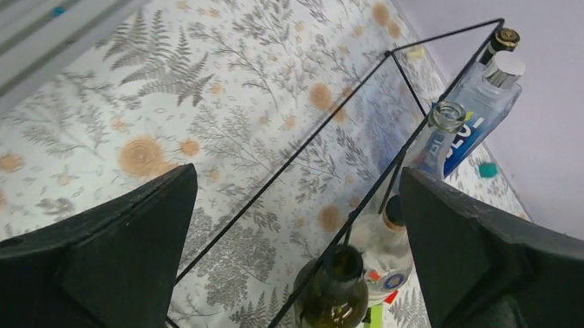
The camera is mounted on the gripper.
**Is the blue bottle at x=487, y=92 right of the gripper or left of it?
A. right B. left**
A

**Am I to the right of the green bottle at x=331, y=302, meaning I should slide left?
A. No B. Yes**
A

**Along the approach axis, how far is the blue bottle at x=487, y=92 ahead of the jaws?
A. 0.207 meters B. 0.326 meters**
A

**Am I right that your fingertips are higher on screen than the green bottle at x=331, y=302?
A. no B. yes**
B

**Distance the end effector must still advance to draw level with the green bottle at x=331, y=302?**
0.010 meters

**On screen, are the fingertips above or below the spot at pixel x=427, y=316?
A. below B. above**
B

